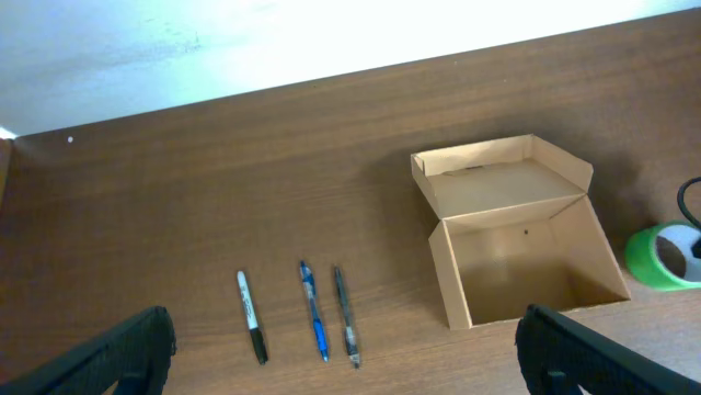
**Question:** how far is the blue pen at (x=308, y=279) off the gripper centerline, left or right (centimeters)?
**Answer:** 6.6 cm left.

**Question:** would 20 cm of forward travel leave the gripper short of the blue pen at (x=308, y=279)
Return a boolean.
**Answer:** True

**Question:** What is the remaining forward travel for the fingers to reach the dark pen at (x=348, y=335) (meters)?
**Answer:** 0.294 m.

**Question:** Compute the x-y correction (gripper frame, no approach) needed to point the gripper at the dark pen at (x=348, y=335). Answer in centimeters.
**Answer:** 0.5 cm left and 32.1 cm down.

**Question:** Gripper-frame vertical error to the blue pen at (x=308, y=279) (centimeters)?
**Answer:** 26.9 cm down.

